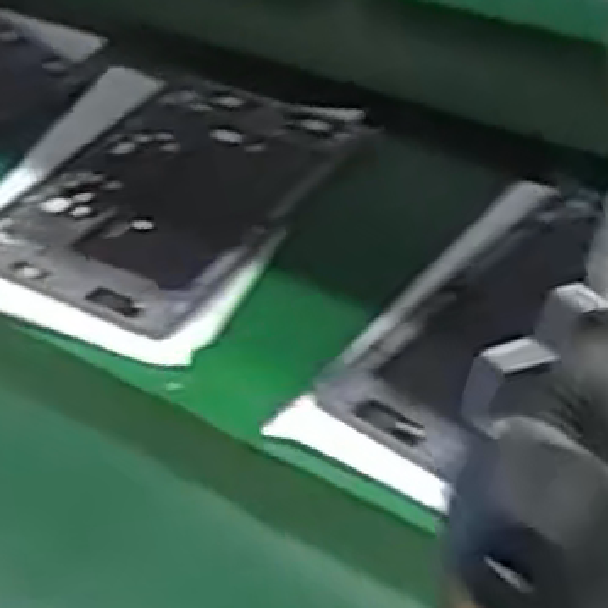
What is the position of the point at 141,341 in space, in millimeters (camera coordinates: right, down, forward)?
(-93, 21, 699)

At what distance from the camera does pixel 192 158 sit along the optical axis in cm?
85.0

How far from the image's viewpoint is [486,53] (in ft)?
3.549

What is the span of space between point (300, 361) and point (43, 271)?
0.596 ft

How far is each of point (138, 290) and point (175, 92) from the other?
0.241 metres

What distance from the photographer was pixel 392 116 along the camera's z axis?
2.925 feet

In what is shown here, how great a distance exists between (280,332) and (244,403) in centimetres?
6.6

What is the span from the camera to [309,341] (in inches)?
27.25

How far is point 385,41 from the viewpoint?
110.3cm

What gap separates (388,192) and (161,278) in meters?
0.255

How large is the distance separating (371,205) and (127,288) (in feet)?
0.881

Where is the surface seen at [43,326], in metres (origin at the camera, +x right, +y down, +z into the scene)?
(-0.153, 0.013, 0.710)

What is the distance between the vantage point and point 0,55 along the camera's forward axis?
3.264 ft

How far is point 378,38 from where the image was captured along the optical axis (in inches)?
43.34

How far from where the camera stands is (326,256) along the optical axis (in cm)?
97.2

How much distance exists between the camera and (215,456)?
0.631 meters

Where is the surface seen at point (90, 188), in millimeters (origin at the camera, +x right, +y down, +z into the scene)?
(-144, -78, 820)

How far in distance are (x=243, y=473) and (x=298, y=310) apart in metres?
0.131
